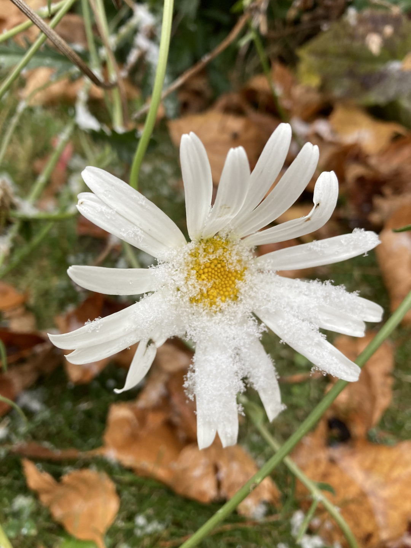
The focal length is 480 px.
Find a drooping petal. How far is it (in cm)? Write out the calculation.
Pixel: (319, 252)
Opposite edges: (257, 264), (378, 240)
Size in the image = √((378 − 257)² + (264 − 240)²) = 123 px
Physical size ≈ 3.0 cm
Depth = focal length × physical size ÷ size in the image = 480 × 3.0 ÷ 123 = 11.7 cm
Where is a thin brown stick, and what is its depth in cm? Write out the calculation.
Pixel: (198, 64)
Opposite edges: (134, 119), (249, 16)
Size in the image = √((249 − 134)² + (119 − 16)²) = 154 px
Physical size ≈ 5.1 cm
Depth = focal length × physical size ÷ size in the image = 480 × 5.1 ÷ 154 = 15.9 cm
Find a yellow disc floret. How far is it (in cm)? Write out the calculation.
Pixel: (215, 271)
Opposite edges: (215, 236), (217, 307)
Size in the image = √((217 − 215)² + (307 − 236)²) = 71 px
Physical size ≈ 1.8 cm
Depth = focal length × physical size ÷ size in the image = 480 × 1.8 ÷ 71 = 12.2 cm
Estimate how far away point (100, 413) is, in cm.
17.4
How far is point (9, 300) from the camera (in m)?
0.176
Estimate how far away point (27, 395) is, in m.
0.172
